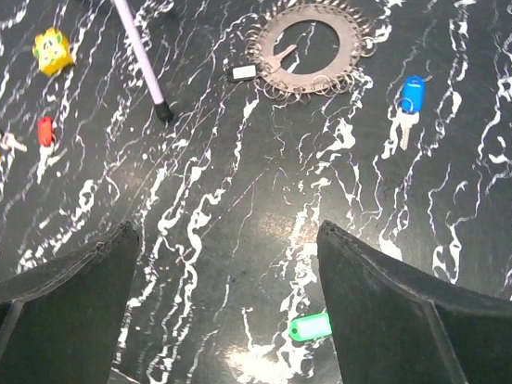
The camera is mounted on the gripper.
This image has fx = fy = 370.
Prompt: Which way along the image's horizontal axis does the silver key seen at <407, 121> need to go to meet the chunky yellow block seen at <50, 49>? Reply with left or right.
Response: left

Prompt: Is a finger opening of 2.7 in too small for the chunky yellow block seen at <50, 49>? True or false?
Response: False.

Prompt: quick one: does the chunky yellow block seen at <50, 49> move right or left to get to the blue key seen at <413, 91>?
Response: right

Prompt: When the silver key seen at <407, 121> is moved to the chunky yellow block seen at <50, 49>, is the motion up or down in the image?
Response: up

